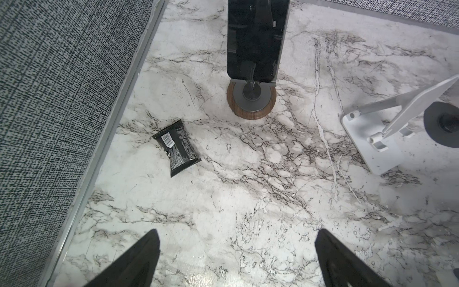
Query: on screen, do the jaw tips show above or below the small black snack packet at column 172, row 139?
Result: Below
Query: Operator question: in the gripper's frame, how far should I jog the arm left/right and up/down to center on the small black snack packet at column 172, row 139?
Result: 102 millimeters left, then 20 millimeters down
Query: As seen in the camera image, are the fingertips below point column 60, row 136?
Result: Yes
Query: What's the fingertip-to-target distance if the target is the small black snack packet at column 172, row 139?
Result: Approximately 211 millimeters
